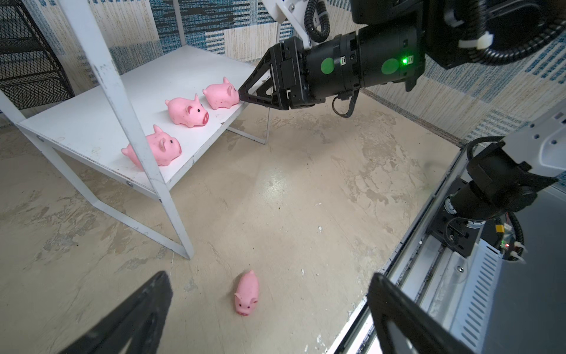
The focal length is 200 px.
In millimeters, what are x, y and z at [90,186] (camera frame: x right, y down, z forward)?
(-336, 27, 368)

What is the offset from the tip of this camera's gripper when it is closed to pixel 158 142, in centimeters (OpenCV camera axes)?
(-10.9, -7.6, 9.9)

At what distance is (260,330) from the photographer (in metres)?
0.263

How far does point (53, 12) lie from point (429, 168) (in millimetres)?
913

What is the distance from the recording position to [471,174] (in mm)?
344

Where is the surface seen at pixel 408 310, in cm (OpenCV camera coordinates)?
(5.0, 4.8, 7.2)

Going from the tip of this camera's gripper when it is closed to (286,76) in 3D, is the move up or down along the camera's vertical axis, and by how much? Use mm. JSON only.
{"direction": "up", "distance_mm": 147}

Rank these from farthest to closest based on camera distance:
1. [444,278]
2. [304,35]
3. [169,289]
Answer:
[444,278], [304,35], [169,289]

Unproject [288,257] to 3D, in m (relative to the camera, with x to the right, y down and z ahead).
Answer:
(0.027, 0.133, 0.324)

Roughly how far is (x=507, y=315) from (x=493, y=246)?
0.119 meters

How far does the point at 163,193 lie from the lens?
0.190 meters

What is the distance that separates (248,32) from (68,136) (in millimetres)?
689

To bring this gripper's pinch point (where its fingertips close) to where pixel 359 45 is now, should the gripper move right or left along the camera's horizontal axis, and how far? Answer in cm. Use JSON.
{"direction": "right", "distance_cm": 8.9}

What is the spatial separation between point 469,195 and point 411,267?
16.5 centimetres

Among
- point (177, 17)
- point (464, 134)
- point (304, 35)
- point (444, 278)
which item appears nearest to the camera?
point (304, 35)

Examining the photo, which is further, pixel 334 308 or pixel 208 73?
pixel 208 73

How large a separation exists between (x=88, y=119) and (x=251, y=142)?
0.990 feet

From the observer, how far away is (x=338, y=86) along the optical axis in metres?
0.223

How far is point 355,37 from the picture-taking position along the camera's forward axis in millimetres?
206

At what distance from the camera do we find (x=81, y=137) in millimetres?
221

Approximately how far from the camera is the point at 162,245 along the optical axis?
12.43 inches

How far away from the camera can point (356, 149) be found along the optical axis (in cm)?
51.3

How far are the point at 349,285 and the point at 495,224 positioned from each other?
1.164 ft

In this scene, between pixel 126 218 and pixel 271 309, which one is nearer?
pixel 271 309

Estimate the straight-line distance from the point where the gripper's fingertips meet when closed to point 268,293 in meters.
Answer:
0.228

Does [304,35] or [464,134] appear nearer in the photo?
[304,35]

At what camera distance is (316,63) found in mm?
220
